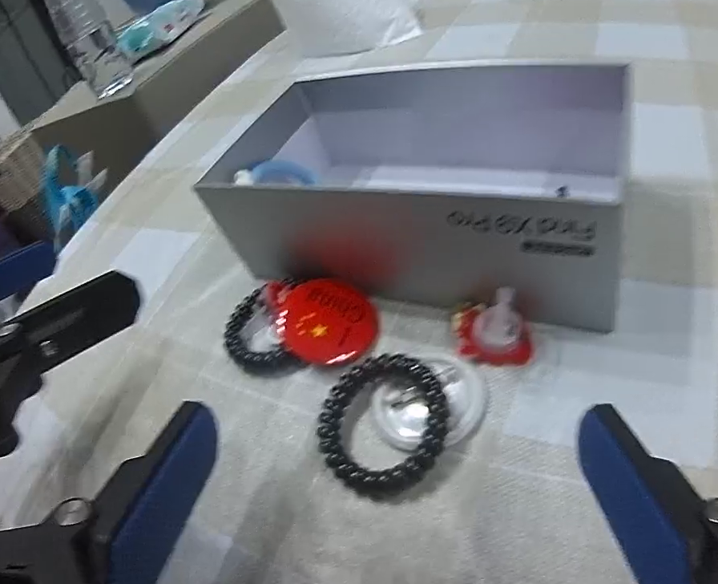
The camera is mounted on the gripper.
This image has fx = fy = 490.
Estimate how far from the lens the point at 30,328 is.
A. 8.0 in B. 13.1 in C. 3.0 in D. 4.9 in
D
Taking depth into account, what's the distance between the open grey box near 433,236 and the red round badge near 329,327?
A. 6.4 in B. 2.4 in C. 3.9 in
B
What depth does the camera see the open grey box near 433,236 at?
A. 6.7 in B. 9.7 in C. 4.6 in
A
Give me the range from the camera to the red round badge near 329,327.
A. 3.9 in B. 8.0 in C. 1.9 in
B
